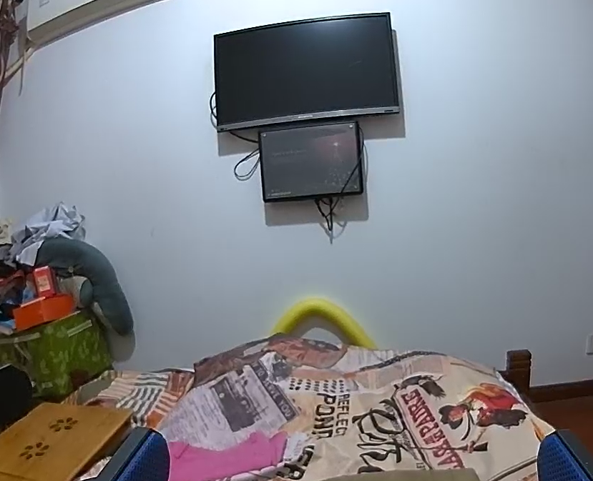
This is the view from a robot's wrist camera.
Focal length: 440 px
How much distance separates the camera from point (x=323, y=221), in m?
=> Around 1.782 m.
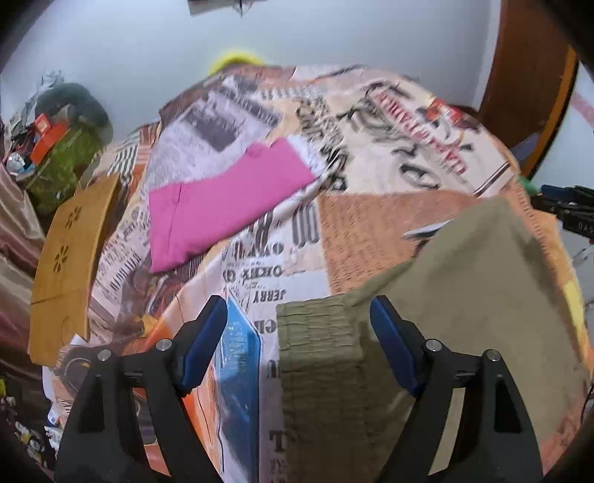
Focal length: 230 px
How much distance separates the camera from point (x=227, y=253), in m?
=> Around 0.230 m.
